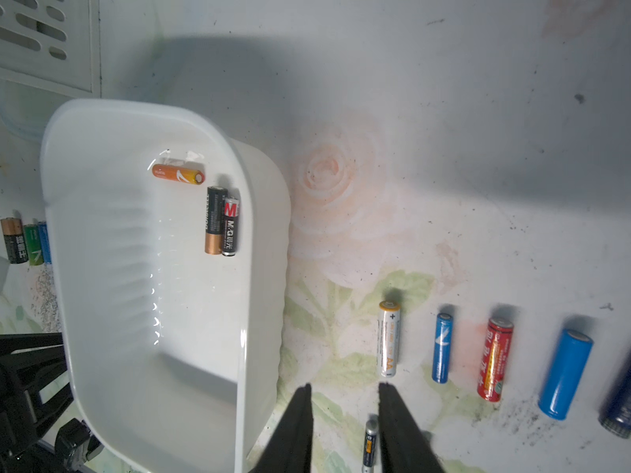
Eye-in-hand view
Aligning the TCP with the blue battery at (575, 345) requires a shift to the right.
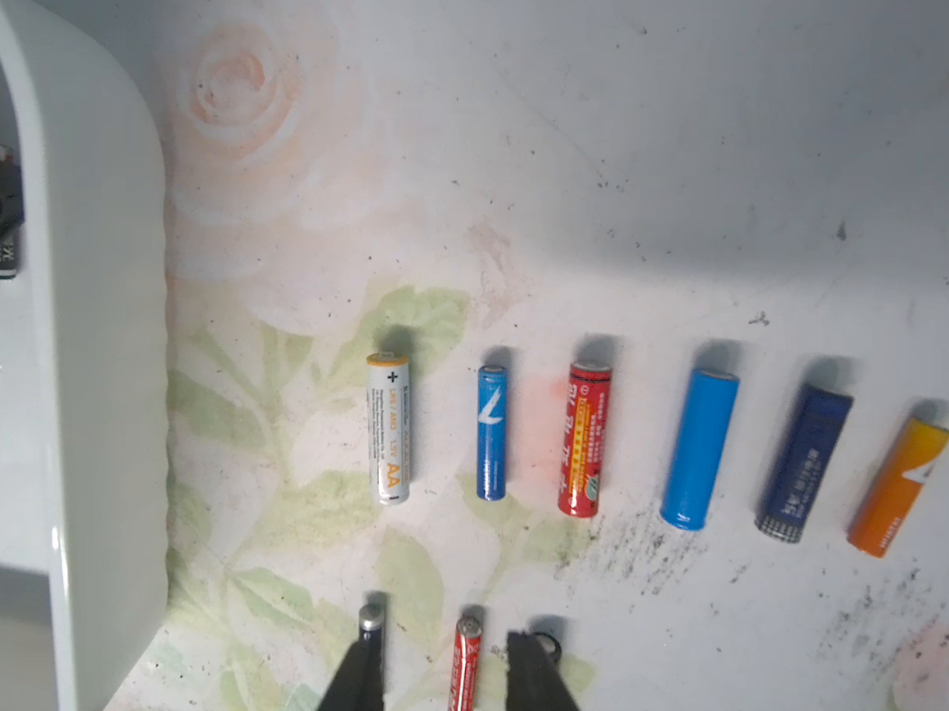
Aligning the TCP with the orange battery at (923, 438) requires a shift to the right.
